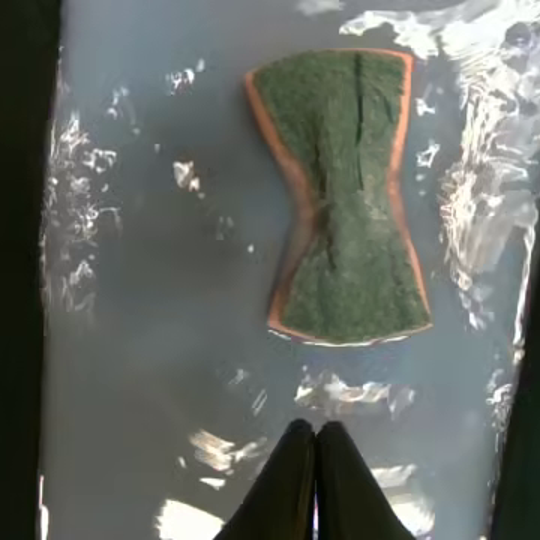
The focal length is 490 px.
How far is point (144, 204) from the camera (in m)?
0.165
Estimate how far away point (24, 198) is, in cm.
14.8
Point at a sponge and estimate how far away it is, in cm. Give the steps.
Pixel: (344, 197)
Edge pixels: (327, 50), (349, 343)
Apparent span = √((349 − 327)² + (343 − 50)²) = 294 px
Actual span ≈ 8.8 cm
Distance from the camera = focal length × actual span / apparent span = 490 × 8.8 / 294 = 14.7 cm
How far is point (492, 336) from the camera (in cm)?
18.3
